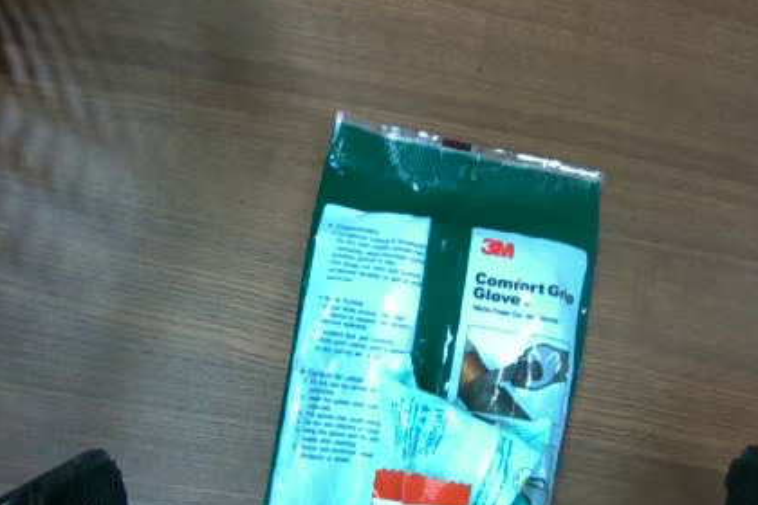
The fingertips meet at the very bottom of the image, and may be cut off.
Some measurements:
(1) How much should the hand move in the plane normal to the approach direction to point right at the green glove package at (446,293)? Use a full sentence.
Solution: To line the gripper up with the green glove package at (446,293) in its own frame, it should move 0.3 inches right and 2.1 inches down.
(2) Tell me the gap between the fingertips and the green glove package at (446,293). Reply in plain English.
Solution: Straight-line range from the fingertips to the green glove package: 6.9 inches.
